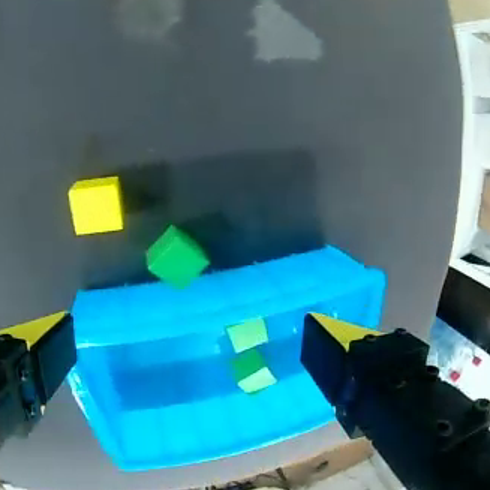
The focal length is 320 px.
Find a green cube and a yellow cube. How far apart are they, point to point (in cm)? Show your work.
Green cube: at (176, 258), depth ~ 20.1 cm
Yellow cube: at (95, 198), depth ~ 18.1 cm
Difference across the image ~ 6.0 cm
Depth difference = 20.1 - 18.1 = 2.0 cm
Distance = sqrt(difference across the image**2 + depth difference**2) = sqrt(6.0**2 + 2.0**2) = 6.3 cm
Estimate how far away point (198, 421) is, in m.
0.257
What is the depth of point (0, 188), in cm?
19.7
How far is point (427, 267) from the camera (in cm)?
29.0
